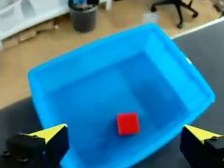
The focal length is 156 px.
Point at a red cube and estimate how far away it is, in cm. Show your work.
Position in the image: (129, 124)
Edge pixels: (116, 125), (139, 123)
Span in the image = sqrt((139 - 116)**2 + (125 - 123)**2) = 23 px
Real span ~ 3.3 cm
Distance = focal length * real span / span in the image = 156 * 3.3 / 23 = 22.4 cm
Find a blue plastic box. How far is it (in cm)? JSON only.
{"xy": [50, 82], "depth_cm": 22.4}
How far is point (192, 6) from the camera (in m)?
1.737
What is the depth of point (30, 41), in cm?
116.0
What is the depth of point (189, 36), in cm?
37.6
